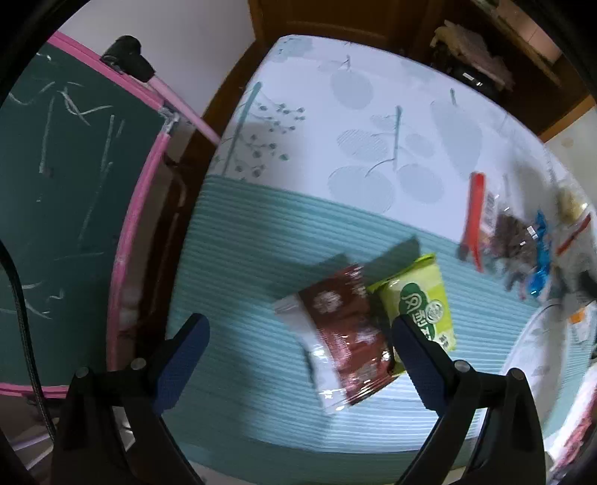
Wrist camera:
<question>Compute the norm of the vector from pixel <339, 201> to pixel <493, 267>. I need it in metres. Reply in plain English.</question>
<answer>The actual distance between pixel <339, 201> and pixel <493, 267> is close to 0.128 m.</answer>
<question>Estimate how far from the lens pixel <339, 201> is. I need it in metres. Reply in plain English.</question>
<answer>Pixel <339, 201> lies at roughly 0.134 m from the camera.</answer>
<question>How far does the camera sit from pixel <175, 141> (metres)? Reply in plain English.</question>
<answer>The camera depth at pixel <175, 141> is 0.671 m.</answer>
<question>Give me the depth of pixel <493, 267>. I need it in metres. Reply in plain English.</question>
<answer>The distance from the camera to pixel <493, 267> is 0.124 m.</answer>
